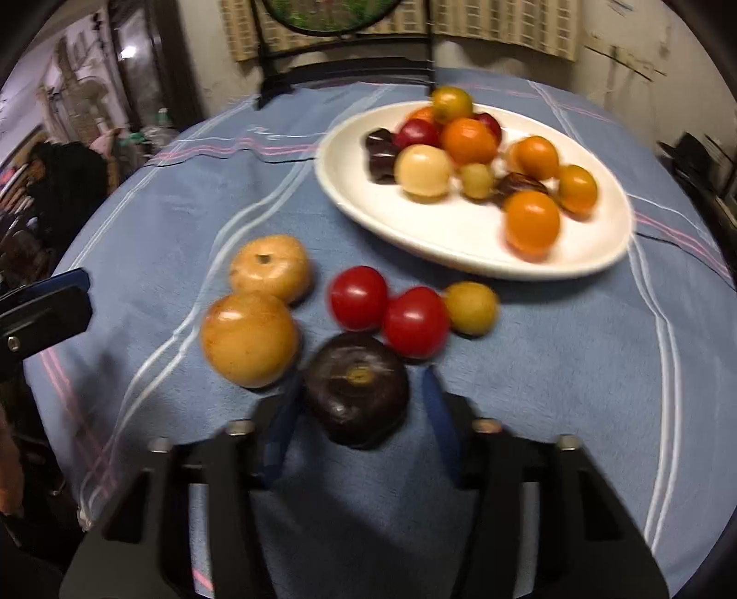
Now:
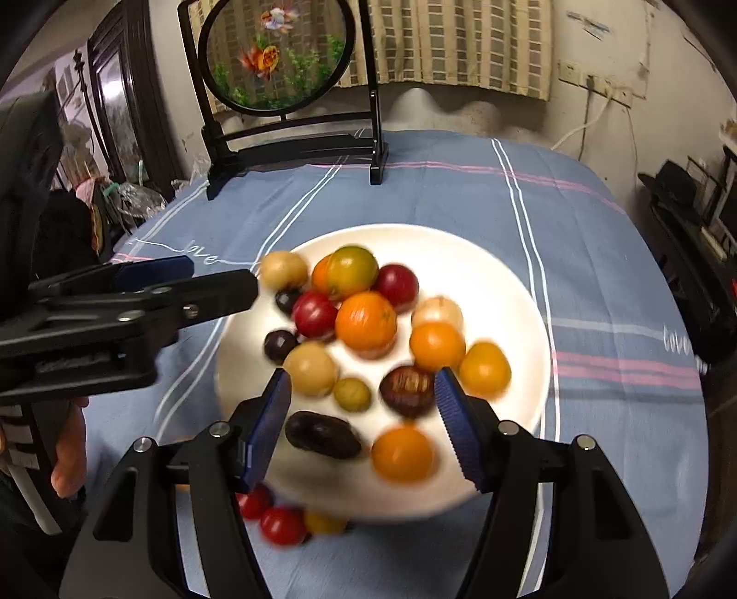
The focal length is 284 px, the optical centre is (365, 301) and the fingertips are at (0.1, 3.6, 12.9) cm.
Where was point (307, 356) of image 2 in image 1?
[423, 152]
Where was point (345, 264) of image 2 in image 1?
[448, 98]
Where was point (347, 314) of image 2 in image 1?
[456, 130]
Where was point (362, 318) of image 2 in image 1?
[473, 131]
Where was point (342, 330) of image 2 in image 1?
[451, 143]
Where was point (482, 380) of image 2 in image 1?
[580, 187]
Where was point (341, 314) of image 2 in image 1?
[449, 131]
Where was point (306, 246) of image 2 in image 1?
[389, 107]
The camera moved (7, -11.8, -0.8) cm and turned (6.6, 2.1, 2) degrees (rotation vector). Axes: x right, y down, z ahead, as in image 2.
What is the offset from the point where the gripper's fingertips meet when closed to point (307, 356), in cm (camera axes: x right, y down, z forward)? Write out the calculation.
Match in image 1: (423, 152)
Lens distortion: too large to triangulate
Depth ≈ 18.6 cm
Right of the camera = (x - centre x) × depth / focal length = (307 - 365) × 18.6 / 284 = -3.8 cm
Down from the camera = (y - centre y) × depth / focal length = (356 - 301) × 18.6 / 284 = 3.6 cm
From the fingertips = (right, down, depth) - fingertips = (-3.8, 3.6, 18.6) - (0.1, 3.6, 12.9) = (-3.9, 0.0, 5.7) cm
Would closing now pinch that exact spot? no
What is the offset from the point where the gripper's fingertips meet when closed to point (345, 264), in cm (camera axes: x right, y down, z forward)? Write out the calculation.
Match in image 1: (448, 98)
Lens distortion: too large to triangulate
Depth ≈ 20.4 cm
Right of the camera = (x - centre x) × depth / focal length = (345 - 365) × 20.4 / 284 = -1.4 cm
Down from the camera = (y - centre y) × depth / focal length = (264 - 301) × 20.4 / 284 = -2.7 cm
From the fingertips = (right, down, depth) - fingertips = (-1.4, -2.7, 20.4) - (0.1, 3.6, 12.9) = (-1.5, -6.3, 7.5) cm
Would closing now pinch that exact spot? no
